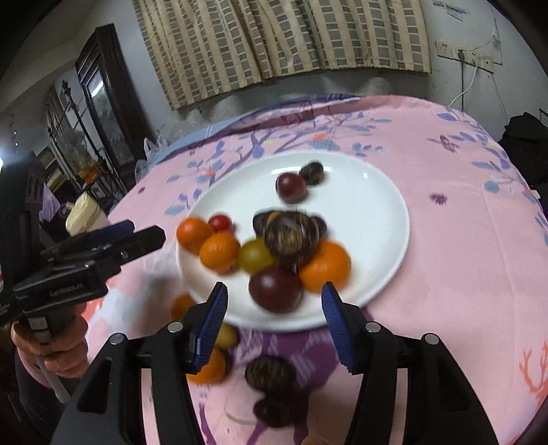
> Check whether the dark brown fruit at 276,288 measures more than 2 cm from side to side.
yep
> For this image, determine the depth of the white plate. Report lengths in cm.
22.7
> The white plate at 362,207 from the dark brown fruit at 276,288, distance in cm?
14.4
